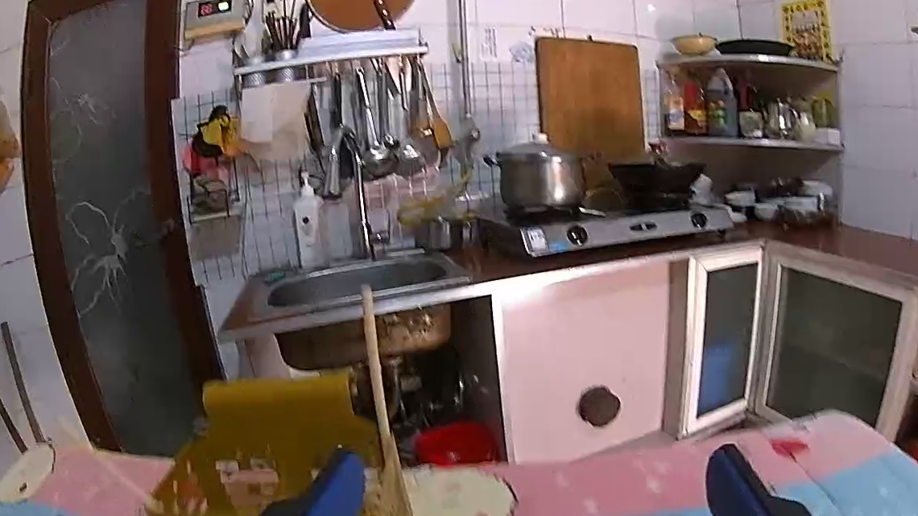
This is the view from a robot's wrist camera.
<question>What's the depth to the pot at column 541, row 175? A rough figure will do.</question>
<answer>1.3 m</answer>
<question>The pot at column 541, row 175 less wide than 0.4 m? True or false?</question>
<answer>true</answer>
